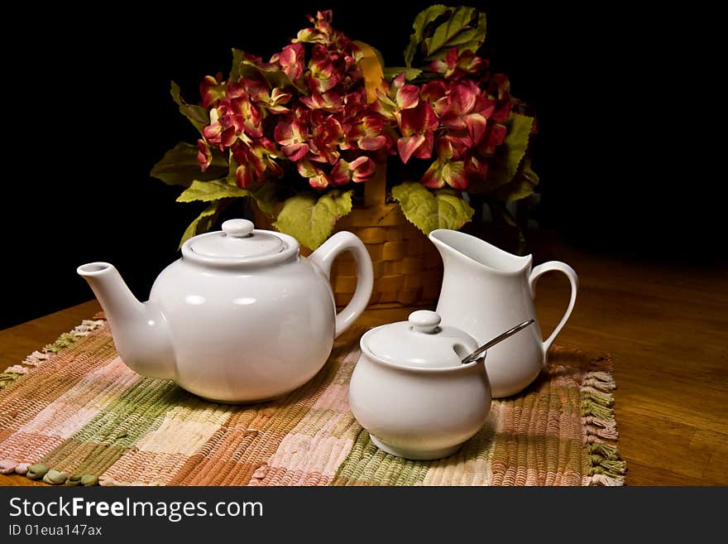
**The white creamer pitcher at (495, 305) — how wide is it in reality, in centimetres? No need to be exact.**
10 cm.

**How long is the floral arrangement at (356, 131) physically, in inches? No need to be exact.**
13 in.

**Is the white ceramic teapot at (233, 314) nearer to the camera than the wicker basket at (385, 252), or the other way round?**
The white ceramic teapot.

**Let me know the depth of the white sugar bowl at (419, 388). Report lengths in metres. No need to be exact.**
0.84 m.

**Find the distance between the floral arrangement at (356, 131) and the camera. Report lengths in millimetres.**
1056 mm.

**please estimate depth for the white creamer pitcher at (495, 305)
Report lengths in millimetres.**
955 mm.

